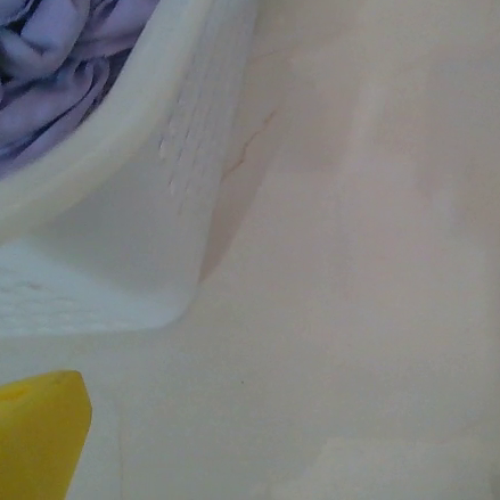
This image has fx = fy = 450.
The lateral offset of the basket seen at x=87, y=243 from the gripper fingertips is 5.0 centimetres left.
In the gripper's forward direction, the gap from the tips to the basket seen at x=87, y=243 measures 1.9 centimetres.
